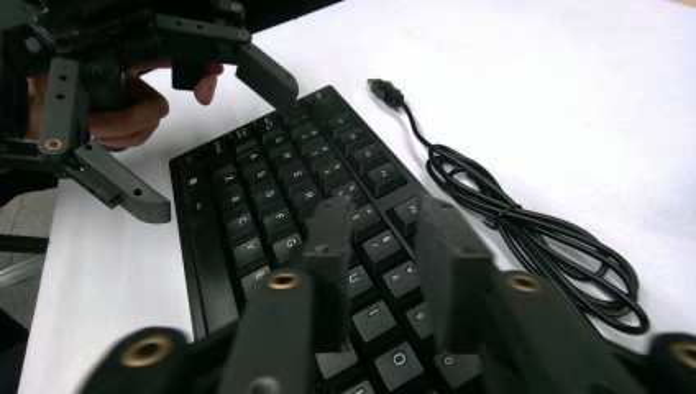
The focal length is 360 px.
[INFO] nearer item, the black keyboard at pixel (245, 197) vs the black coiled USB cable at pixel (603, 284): The black coiled USB cable.
